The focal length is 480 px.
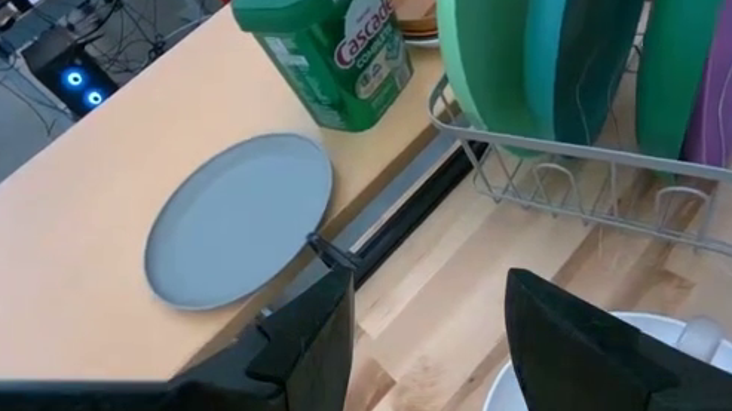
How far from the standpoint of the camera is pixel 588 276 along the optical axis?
399mm

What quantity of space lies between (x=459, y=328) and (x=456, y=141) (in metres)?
0.210

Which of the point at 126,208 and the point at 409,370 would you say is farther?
the point at 126,208

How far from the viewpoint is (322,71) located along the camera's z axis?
0.564 metres

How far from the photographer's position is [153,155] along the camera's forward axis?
810 millimetres

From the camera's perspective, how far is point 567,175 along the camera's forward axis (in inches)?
18.42

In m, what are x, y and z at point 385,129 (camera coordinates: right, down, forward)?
(0.025, -0.097, 0.620)

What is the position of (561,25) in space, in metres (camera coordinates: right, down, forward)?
(0.124, -0.113, 0.300)

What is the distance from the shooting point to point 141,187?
2.491 feet

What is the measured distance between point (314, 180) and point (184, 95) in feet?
1.458

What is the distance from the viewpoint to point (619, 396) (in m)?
0.062

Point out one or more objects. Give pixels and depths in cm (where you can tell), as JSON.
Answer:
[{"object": "light green plate", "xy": [480, 28], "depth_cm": 32.7}, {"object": "teal plate", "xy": [570, 28]}]

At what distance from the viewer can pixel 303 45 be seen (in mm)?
534

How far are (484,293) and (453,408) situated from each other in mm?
104

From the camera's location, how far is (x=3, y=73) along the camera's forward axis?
2665mm

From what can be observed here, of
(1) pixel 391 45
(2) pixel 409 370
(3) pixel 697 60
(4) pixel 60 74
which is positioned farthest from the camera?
(4) pixel 60 74

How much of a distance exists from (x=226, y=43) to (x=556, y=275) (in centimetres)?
82.3

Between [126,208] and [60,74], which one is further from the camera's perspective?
[60,74]
